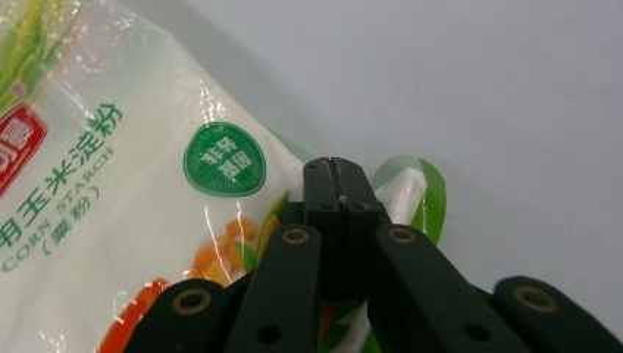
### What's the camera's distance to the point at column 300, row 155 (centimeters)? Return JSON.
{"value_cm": 12.4}

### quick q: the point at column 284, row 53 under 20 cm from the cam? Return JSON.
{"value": true}

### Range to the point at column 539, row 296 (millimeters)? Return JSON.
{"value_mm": 57}

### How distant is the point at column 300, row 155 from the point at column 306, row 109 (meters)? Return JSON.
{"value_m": 0.026}

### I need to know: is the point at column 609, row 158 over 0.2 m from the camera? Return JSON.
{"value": false}

